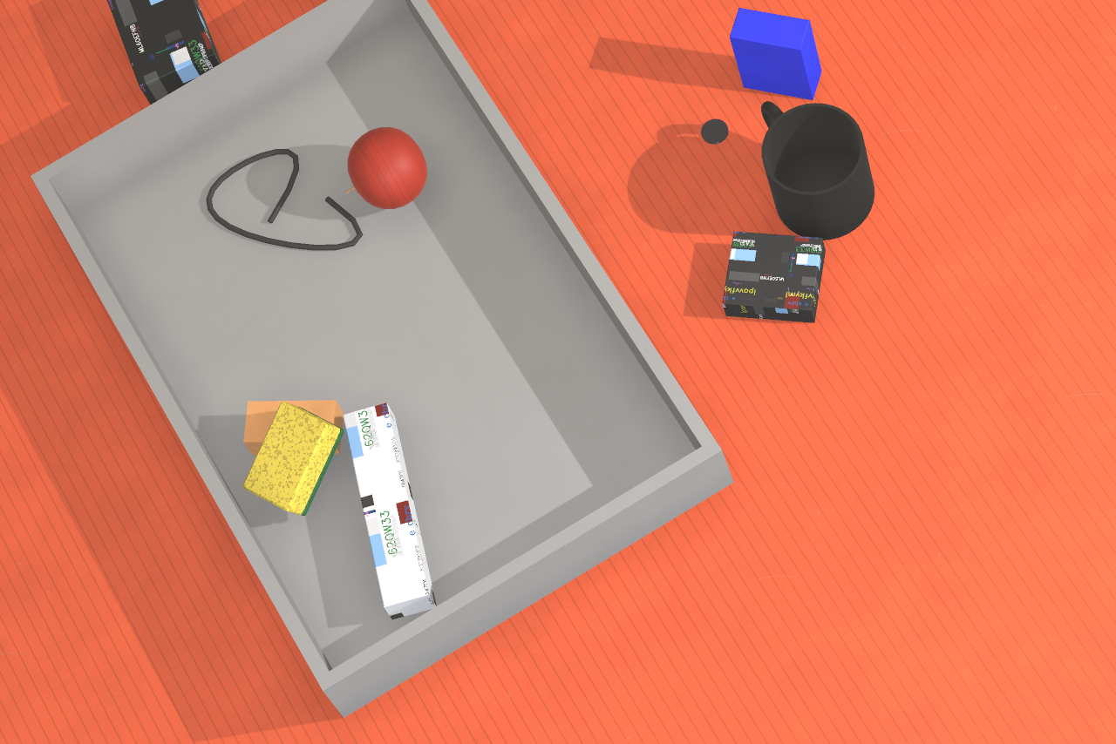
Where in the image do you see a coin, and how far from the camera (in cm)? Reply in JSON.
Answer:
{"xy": [714, 131], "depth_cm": 316.8}

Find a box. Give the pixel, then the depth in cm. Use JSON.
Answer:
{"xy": [389, 511], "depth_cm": 303.5}

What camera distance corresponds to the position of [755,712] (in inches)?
115.68

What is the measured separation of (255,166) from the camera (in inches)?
127.64

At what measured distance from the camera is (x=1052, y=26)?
3150 mm

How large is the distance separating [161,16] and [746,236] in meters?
0.618

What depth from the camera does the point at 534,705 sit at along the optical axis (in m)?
2.977

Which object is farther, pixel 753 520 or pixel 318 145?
pixel 318 145

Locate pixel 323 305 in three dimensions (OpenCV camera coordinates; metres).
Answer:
(-0.216, -0.062, 3.169)

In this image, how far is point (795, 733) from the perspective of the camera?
2.924m

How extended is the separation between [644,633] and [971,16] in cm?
66.1

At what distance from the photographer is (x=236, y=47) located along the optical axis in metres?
3.303

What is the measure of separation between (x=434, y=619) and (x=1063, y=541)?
1.784ft

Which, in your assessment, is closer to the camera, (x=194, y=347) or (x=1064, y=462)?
(x=1064, y=462)

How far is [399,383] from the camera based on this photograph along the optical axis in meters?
3.123

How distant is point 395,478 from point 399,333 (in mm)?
162

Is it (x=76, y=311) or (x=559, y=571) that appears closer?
(x=559, y=571)

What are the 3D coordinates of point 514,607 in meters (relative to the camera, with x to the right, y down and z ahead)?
(-0.038, 0.206, 3.003)

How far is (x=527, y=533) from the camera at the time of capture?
3040mm
